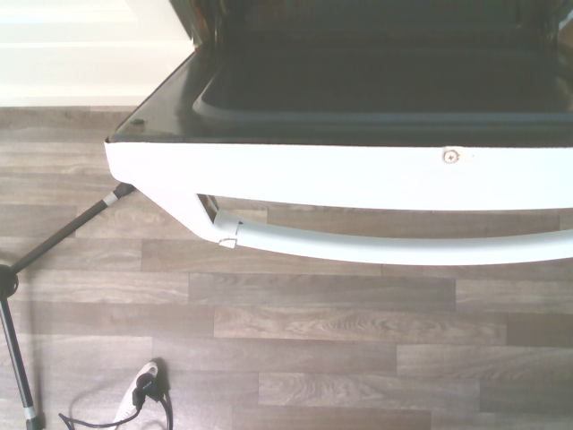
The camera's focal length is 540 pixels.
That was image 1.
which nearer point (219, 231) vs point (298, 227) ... Point (219, 231).
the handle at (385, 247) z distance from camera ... 42.1 cm.
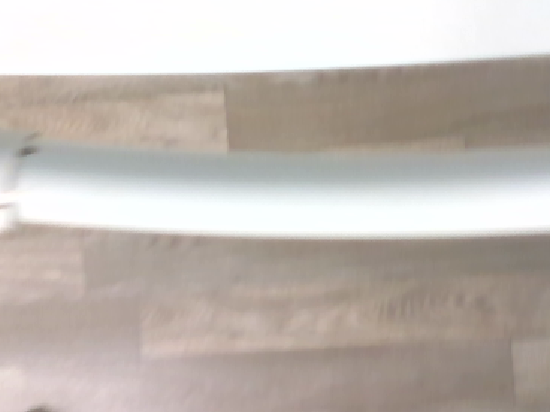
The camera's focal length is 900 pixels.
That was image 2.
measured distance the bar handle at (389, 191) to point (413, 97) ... 63.4 cm.
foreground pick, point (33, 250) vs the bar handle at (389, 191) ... The bar handle at (389, 191).
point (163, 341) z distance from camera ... 87.2 cm.
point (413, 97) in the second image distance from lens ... 84.5 cm.
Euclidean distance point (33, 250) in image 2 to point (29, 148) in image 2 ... 66.5 cm.
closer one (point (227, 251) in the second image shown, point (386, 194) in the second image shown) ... Point (386, 194) in the second image shown.
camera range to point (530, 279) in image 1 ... 102.7 cm.
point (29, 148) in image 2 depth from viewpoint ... 23.2 cm.
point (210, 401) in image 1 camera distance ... 103.3 cm.
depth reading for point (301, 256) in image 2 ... 85.8 cm.
